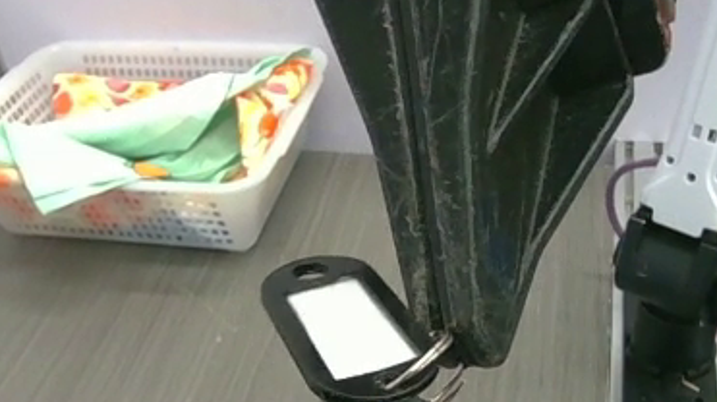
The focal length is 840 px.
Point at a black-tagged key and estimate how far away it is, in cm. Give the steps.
Position in the image: (356, 339)
Opposite edges: (295, 360), (400, 301)
Size in the image = √((400 - 295)² + (360 - 301)²) = 120 px
Real size ≈ 2.1 cm
Distance = focal length · real size / size in the image = 840 · 2.1 / 120 = 14.7 cm
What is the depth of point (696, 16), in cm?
77.7
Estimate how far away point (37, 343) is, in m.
0.746
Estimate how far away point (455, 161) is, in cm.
13.9
